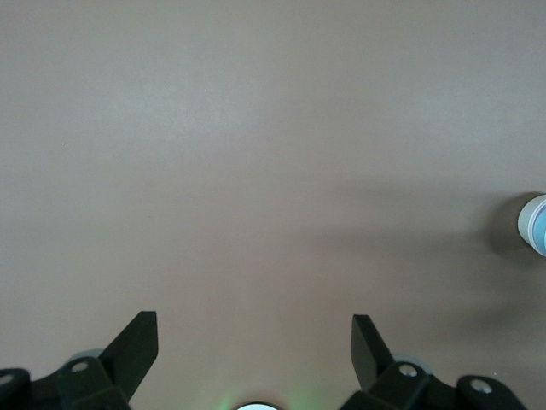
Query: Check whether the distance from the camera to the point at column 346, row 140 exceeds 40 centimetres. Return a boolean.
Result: true
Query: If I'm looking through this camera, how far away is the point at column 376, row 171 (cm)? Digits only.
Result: 60.5
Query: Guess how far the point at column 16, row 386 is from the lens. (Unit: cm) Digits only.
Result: 9.6
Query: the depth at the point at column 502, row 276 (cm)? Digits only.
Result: 63.2
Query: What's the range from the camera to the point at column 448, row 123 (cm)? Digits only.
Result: 58.4
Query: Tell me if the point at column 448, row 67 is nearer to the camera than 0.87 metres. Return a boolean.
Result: true
